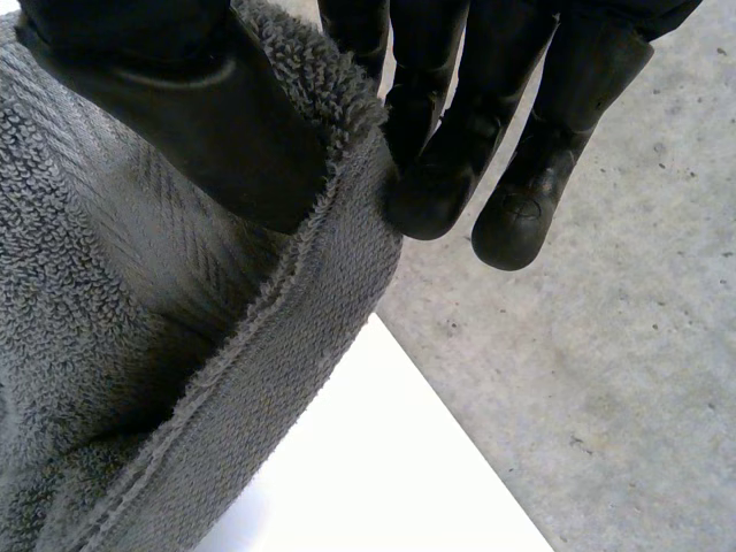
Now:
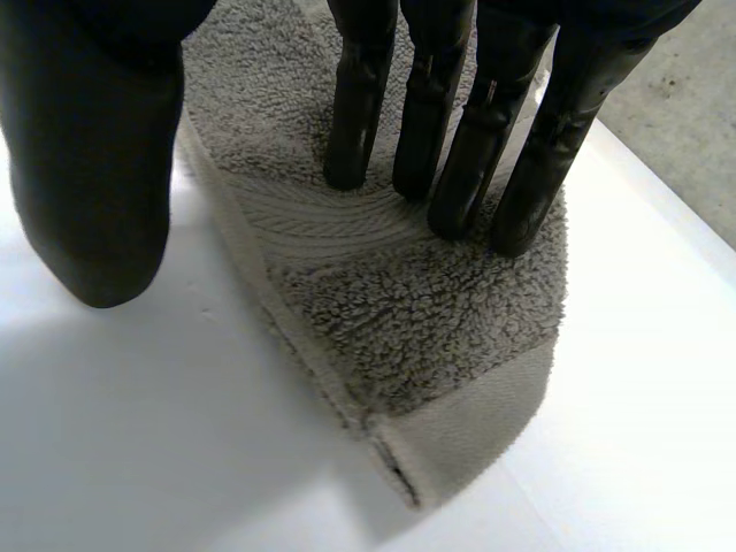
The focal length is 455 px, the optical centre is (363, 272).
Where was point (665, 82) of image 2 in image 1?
[448, 323]
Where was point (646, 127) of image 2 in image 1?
[435, 357]
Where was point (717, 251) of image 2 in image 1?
[484, 491]
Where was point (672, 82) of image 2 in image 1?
[454, 324]
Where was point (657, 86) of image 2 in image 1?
[443, 326]
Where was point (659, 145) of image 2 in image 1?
[445, 375]
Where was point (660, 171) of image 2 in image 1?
[446, 399]
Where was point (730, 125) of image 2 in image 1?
[495, 371]
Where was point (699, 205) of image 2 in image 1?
[475, 434]
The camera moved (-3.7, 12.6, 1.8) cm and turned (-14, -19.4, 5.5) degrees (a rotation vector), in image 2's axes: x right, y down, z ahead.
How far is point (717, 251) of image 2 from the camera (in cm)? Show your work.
In image 1: (484, 491)
Lens distortion: small
Corrected for the turn = (484, 491) rotated by (14, 19.4, -5.5) degrees = (672, 369)
Parallax in y = 369 - 251 = 118 px
Pixels from centre = 369 - 272 = 97 px
Depth = (focal length · move down - pixels from centre · move ahead) / parallax = (455 · 12.6 - 97 · 1.8) / 118 = (5733 - 174.6) / 118 = 5558.4 / 118 = 47.1 cm
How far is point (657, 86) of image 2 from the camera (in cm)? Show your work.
In image 1: (443, 326)
Lens distortion: small
Corrected for the turn = (443, 326) rotated by (14, 19.4, -5.5) degrees = (620, 196)
Parallax in y = 196 - 86 = 110 px
Pixels from centre = 196 - 272 = -76 px
Depth = (focal length · move down - pixels from centre · move ahead) / parallax = (455 · 12.6 - (-76) · 1.8) / 110 = (5733 - (-136.8)) / 110 = 5869.8 / 110 = 53.4 cm
